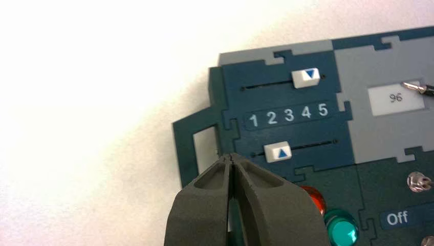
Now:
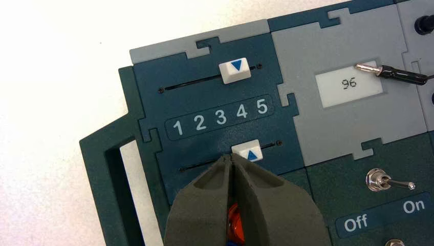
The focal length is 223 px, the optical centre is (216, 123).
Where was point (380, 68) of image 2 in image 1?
[424, 87]
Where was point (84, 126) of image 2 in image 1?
[149, 116]
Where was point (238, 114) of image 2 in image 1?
[303, 114]
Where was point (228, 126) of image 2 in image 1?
[294, 123]
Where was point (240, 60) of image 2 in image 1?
[313, 70]
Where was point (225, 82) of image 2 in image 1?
[296, 86]
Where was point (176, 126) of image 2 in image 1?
[252, 119]
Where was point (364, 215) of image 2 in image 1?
[405, 212]
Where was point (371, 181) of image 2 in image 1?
[412, 182]
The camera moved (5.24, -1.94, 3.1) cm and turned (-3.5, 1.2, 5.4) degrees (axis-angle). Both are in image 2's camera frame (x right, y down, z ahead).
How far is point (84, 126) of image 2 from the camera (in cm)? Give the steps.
In image 1: (149, 116)
Lens distortion: small
Without the rotation = (149, 116) rotated by (3.5, -1.2, -5.4) degrees = (143, 109)
Shift in x = 143 − 84 = 59 px
Pixels from centre = 143 − 216 = -73 px
Depth = (focal length × move right − pixels from centre × move ahead) ÷ shift = (223 × 5.24 − (-73) × 3.1) ÷ 59 = (1168.52 − (-226.3)) ÷ 59 = 1394.82 ÷ 59 = 23.6 cm
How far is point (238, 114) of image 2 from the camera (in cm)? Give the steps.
In image 1: (303, 114)
Lens distortion: small
Without the rotation = (303, 114) rotated by (3.5, -1.2, -5.4) degrees = (296, 93)
Shift in x = 296 − 238 = 58 px
Pixels from centre = 296 − 216 = 80 px
Depth = (focal length × move right − pixels from centre × move ahead) ÷ shift = (223 × 5.24 − 80 × 3.1) ÷ 58 = (1168.52 − 248) ÷ 58 = 920.52 ÷ 58 = 15.9 cm
